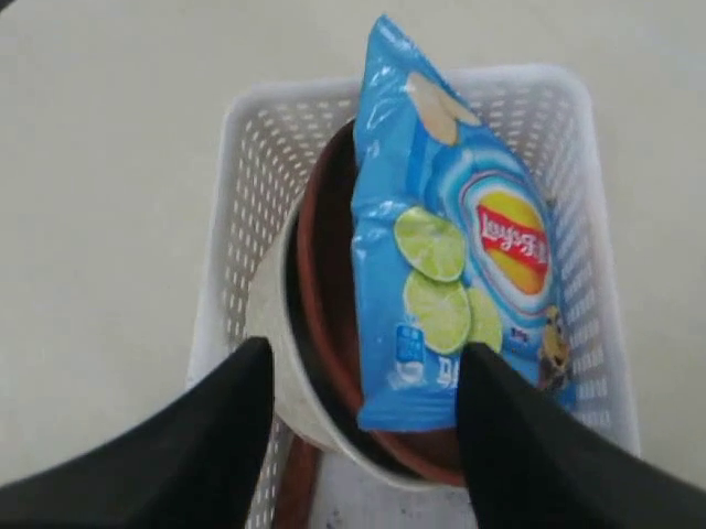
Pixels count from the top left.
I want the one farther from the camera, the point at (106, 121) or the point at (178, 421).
point at (106, 121)
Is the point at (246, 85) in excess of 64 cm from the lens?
No
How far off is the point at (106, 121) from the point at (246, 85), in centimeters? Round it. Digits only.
10
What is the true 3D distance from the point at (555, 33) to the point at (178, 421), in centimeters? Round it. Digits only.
32
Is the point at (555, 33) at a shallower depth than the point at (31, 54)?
Yes
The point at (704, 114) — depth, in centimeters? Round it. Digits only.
28
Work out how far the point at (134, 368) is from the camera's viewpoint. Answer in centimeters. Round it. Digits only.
30
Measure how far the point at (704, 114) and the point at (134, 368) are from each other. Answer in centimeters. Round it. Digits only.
33
